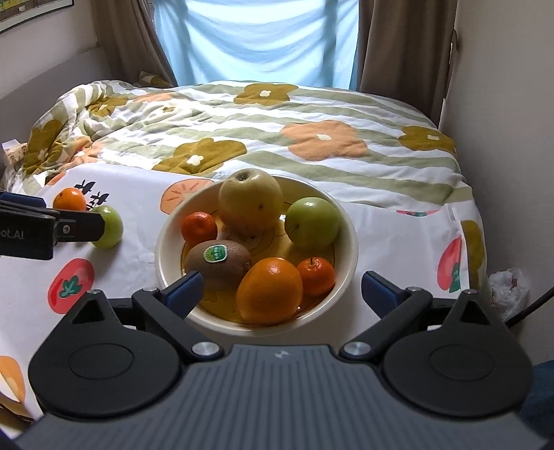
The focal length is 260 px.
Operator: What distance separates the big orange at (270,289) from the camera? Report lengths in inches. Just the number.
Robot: 7.5
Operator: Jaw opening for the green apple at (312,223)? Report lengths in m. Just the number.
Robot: 0.056
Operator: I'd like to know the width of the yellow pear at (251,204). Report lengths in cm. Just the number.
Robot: 6.8
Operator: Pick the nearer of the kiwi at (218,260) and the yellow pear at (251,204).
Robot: kiwi
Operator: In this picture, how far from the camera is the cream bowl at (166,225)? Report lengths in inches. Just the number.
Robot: 10.2
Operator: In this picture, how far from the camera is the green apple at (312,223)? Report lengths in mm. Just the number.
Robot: 244
